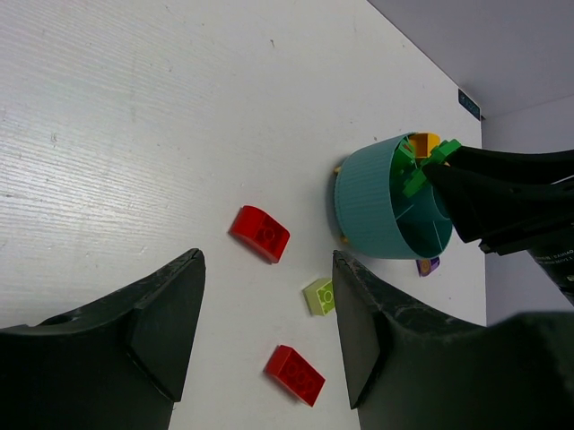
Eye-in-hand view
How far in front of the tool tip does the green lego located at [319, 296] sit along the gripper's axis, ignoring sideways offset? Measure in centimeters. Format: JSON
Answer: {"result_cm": 10}
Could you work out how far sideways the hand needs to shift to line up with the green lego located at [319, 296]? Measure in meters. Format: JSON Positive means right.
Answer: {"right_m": 0.05}
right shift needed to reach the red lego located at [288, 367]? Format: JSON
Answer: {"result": true}
